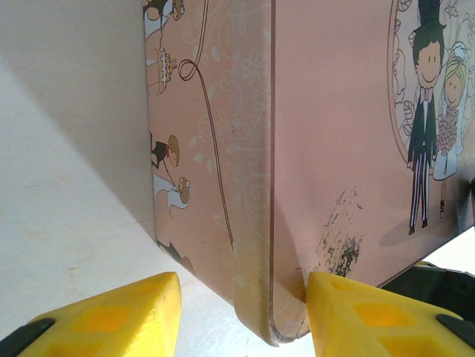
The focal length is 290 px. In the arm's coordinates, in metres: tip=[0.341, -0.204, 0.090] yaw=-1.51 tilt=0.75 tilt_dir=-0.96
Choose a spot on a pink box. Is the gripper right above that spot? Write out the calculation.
Pink box: pixel (335, 149)
Going straight down, the gripper lands at: (243, 285)
Offset right in the picture ≈ 0.025 m
Offset up in the picture ≈ 0.044 m
Picture right, in the arm's axes = (cos(yaw), sin(yaw)) = (cos(-1.51), sin(-1.51)) = (0.061, -0.998)
Picture up, in the arm's axes = (-sin(yaw), cos(yaw)) = (0.998, 0.061)
Move = offset right × picture right + offset up × picture up = 0.025 × (0.061, -0.998) + 0.044 × (0.998, 0.061) = (0.045, -0.022) m
Goal = tip + move = (0.341, -0.204) + (0.045, -0.022) = (0.386, -0.226) m
Distance to move = √(0.045² + (-0.022)²) = 0.050 m
Lined up (within 0.02 m)? 0.050 ≥ 0.02, so no
